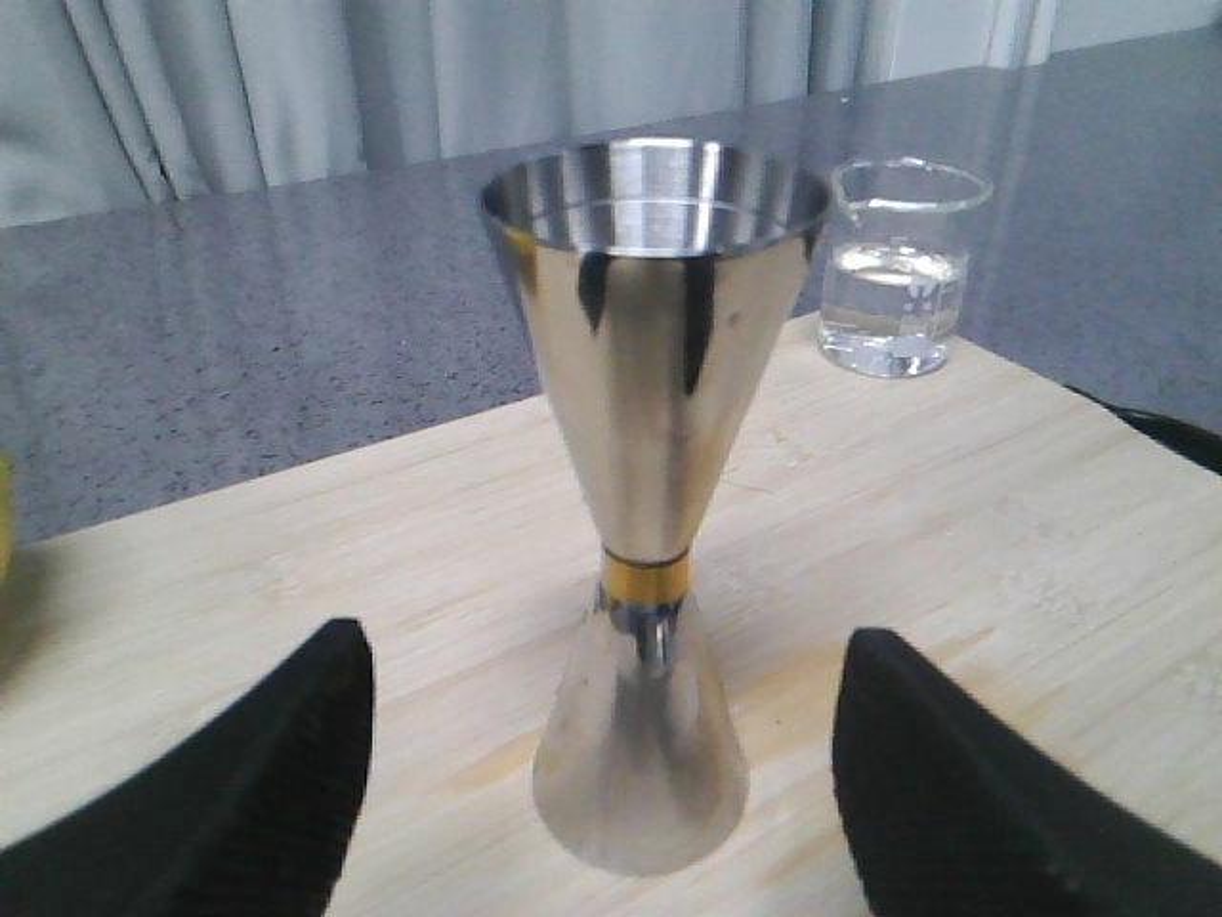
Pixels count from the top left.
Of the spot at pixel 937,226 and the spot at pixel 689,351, the spot at pixel 689,351 is higher.
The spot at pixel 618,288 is 4.3 inches above the table.
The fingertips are 2.5 inches off the table.
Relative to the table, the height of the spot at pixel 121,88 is 2.1 inches.
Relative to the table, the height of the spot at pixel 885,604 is 0.0 inches.
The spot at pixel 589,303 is 4.2 inches above the table.
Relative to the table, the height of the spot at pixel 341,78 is 1.8 inches.
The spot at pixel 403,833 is 0.0 inches above the table.
